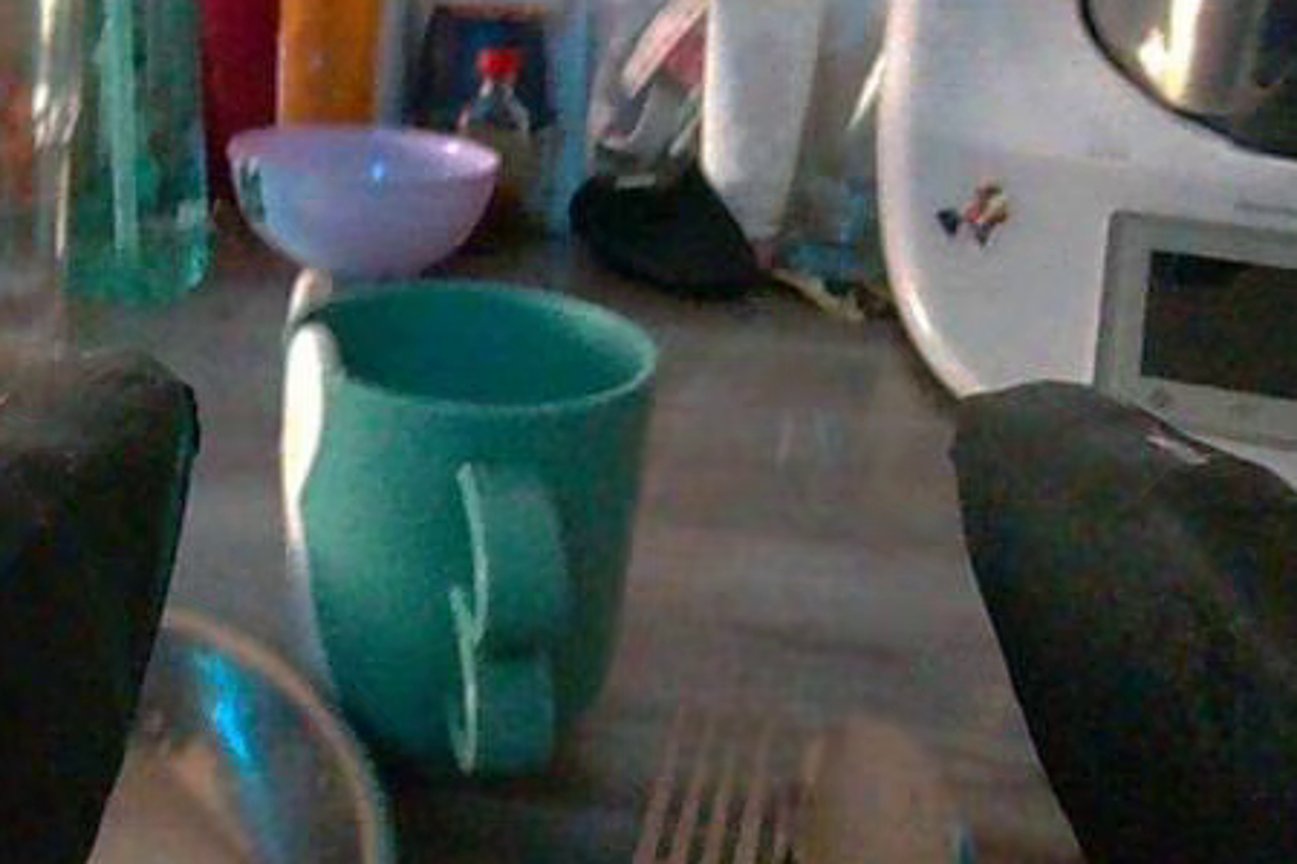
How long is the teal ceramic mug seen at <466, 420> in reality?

4.3 inches.

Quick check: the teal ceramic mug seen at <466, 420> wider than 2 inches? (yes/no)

Yes.

